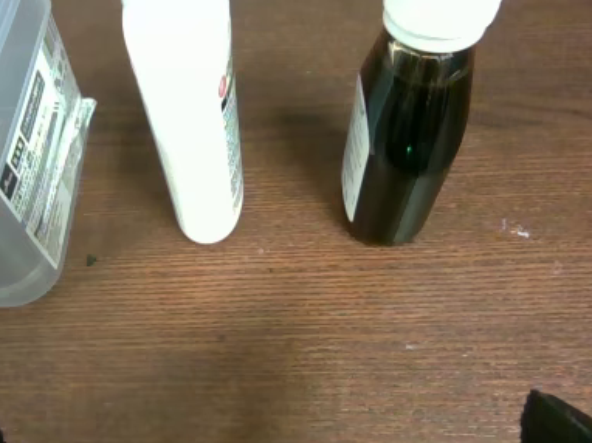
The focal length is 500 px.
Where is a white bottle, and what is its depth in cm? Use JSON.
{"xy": [177, 10], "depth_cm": 12.8}
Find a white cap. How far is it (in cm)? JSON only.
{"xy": [442, 0], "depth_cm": 12.6}
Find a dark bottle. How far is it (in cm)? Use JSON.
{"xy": [416, 76], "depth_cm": 14.5}
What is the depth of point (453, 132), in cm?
16.0
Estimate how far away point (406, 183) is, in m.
0.172
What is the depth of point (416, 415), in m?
0.176
